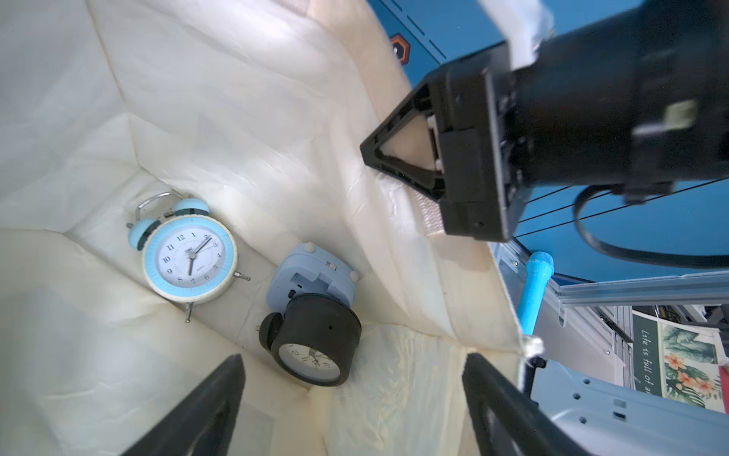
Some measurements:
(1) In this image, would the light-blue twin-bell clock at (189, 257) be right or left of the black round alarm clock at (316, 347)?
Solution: left
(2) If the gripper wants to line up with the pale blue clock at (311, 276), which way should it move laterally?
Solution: left
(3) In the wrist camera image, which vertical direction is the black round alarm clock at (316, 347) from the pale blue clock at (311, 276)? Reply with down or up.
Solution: down
